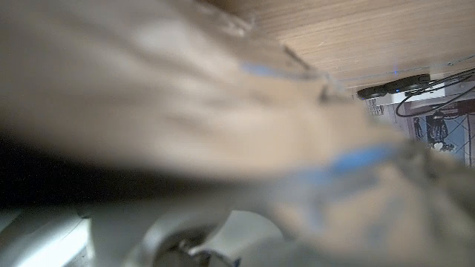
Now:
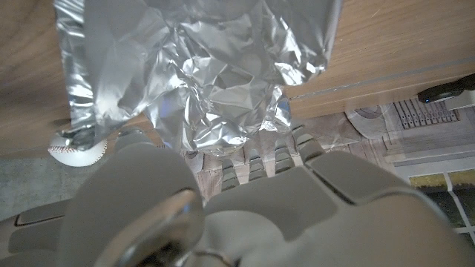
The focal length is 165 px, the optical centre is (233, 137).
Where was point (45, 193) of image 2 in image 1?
out of view
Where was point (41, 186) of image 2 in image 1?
out of view
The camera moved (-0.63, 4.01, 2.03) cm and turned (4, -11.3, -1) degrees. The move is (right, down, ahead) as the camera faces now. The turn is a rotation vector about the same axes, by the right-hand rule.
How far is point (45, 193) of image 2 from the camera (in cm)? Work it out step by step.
In image 1: out of view, so can't triangulate
Depth by eye ≈ 61.0 cm
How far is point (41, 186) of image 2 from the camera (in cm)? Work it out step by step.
In image 1: out of view, so can't triangulate
Depth by eye ≈ 60.6 cm
